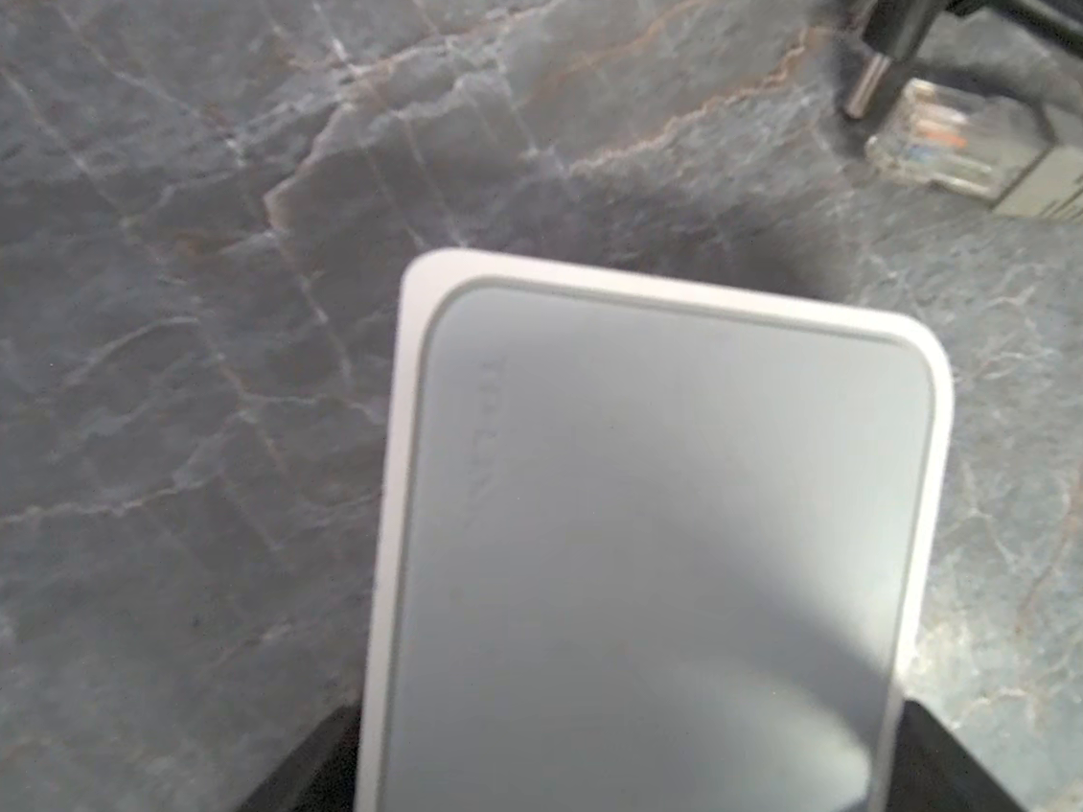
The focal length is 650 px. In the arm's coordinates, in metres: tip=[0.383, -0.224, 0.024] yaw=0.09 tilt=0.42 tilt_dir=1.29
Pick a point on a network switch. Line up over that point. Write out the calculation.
Network switch: at (657, 509)
Going straight down, the gripper lands at: (608, 751)
Error right in the image ≈ 0.004 m
Error up in the image ≈ 0.037 m
Image right, in the arm's axes = (cos(yaw), sin(yaw)) = (cos(0.09), sin(0.09)) = (0.996, 0.090)
Image up, in the arm's axes = (-sin(yaw), cos(yaw)) = (-0.090, 0.996)
Move = error right × image right + error up × image up = 0.004 × (0.996, 0.090) + 0.037 × (-0.090, 0.996) = (0.001, 0.037) m
Target = tip + move = (0.383, -0.224) + (0.001, 0.037) = (0.384, -0.187) m
Distance to move = √(0.001² + 0.037²) = 0.037 m
Lined up already (within 0.02 m)? 0.037 ≥ 0.02, so no
